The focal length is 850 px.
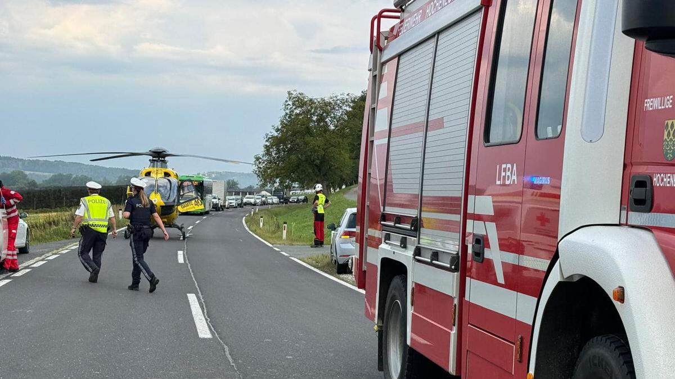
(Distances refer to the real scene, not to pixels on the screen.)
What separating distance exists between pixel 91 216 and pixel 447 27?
10907 millimetres

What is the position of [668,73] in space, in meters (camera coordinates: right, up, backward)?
(1.19, 0.42, -3.04)

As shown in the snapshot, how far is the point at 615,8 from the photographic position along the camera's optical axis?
3.42 metres

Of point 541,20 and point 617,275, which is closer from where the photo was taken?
point 617,275

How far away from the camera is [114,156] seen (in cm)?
3722

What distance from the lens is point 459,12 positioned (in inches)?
215

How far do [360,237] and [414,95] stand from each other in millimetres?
1960

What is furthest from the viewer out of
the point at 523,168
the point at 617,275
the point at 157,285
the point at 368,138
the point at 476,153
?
the point at 157,285

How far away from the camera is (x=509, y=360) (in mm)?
4148

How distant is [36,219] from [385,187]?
3516cm

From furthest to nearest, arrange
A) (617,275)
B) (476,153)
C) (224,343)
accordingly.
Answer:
(224,343), (476,153), (617,275)

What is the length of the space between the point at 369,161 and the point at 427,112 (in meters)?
1.92

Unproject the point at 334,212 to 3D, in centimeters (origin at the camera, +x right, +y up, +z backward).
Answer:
(-20, -146, -5384)

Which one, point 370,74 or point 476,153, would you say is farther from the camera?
point 370,74

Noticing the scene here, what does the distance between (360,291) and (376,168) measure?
7.98m

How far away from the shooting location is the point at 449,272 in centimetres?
511

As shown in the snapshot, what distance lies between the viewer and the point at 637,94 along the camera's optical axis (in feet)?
10.6

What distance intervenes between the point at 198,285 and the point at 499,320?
11.8 m

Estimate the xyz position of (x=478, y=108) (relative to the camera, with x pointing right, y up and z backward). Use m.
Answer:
(0.82, 0.48, -4.95)

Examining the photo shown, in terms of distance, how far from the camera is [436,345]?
5387mm

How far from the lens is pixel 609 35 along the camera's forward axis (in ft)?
11.3

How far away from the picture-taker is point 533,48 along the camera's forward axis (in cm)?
425

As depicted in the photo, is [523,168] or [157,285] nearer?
[523,168]
